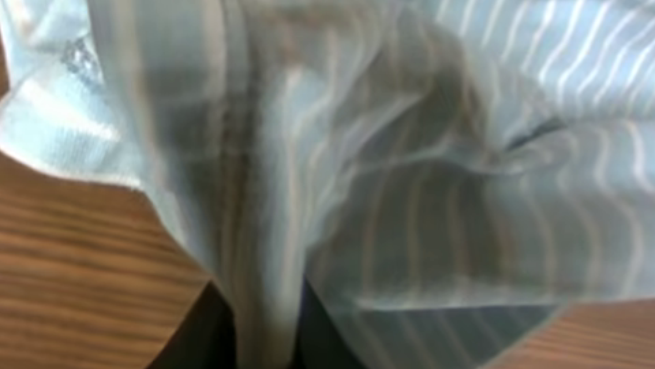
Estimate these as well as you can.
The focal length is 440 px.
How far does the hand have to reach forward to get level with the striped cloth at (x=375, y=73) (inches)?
2.5
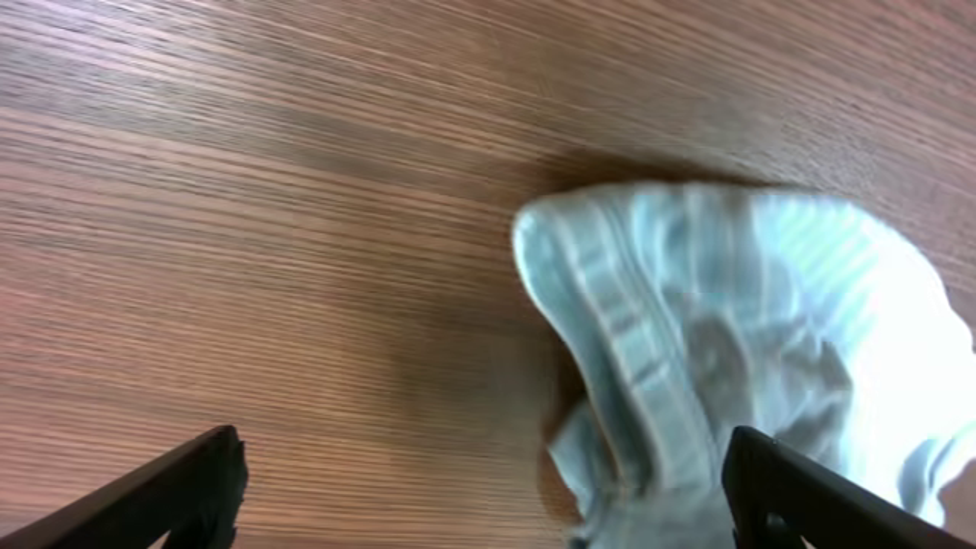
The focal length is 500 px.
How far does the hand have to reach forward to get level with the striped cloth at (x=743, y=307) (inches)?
3.3
